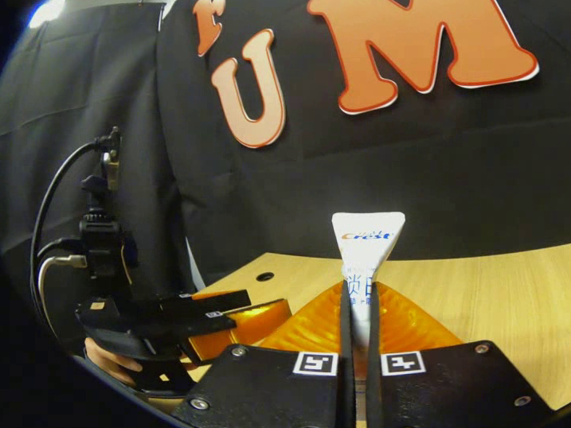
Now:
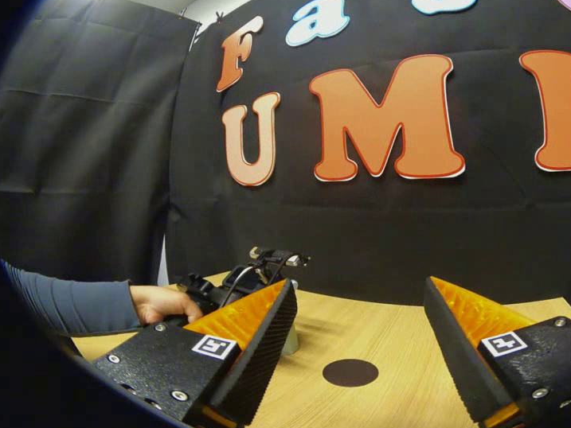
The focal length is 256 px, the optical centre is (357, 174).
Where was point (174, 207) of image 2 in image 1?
[185, 197]
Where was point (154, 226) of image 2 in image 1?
[170, 224]
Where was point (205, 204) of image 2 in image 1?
[217, 183]
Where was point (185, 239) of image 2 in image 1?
[208, 230]
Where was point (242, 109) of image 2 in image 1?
[231, 62]
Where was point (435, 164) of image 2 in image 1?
[501, 65]
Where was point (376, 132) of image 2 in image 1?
[412, 39]
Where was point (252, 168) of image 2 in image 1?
[260, 123]
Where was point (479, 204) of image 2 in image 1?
[562, 113]
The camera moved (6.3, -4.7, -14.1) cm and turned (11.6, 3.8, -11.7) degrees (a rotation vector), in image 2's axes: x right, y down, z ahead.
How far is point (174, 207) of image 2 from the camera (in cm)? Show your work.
In image 1: (185, 197)
Lens distortion: too large to triangulate
Depth by eye ≈ 82.1 cm
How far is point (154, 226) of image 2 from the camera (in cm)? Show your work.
In image 1: (170, 224)
Lens distortion: too large to triangulate
Depth by eye ≈ 75.6 cm
